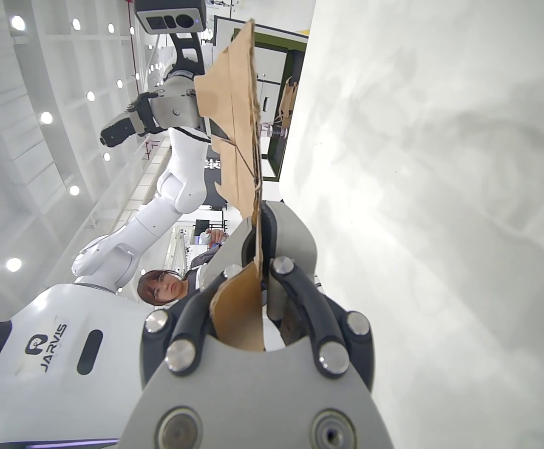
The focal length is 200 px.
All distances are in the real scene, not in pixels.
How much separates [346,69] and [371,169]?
0.654 feet

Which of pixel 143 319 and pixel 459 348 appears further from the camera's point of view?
pixel 143 319

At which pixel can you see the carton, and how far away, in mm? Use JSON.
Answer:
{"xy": [233, 106], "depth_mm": 116}

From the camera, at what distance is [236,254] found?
98 millimetres

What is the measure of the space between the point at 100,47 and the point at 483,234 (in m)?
7.262

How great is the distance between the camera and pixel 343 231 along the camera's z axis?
38.1cm

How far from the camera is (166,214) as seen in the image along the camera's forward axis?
53.4 centimetres

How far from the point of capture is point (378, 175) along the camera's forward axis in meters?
0.293

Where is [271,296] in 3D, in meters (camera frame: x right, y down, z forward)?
(0.002, 0.038, 0.090)

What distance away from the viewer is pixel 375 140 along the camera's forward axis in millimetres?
297

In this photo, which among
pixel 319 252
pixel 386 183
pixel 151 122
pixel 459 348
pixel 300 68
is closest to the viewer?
pixel 459 348

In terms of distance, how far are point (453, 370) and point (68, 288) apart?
63.2cm

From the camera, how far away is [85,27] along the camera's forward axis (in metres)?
3.931

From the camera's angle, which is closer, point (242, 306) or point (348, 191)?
point (242, 306)

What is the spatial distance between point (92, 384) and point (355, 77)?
25.89 inches

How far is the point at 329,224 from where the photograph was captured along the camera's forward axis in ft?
1.399

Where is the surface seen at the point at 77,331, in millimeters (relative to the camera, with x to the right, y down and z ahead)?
(-314, 199, 309)

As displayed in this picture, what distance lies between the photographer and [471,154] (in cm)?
17.6
